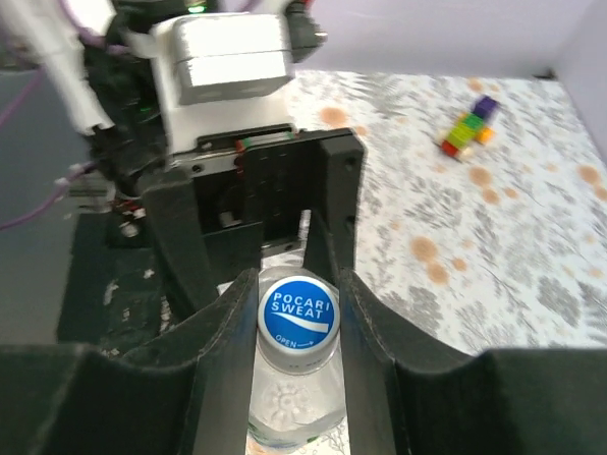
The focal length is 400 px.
- What distance is pixel (531, 182) from the camera at?
A) 35.6 centimetres
B) 66.0 centimetres
- B) 66.0 centimetres
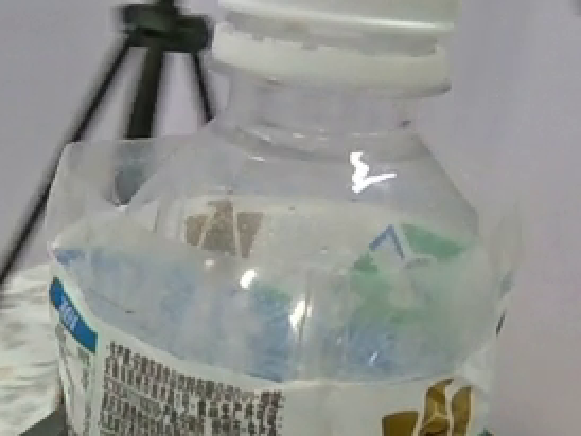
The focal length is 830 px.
- What distance is pixel (39, 386) from the camera at?
A) 42.0 centimetres
B) 65.4 centimetres
- B) 65.4 centimetres
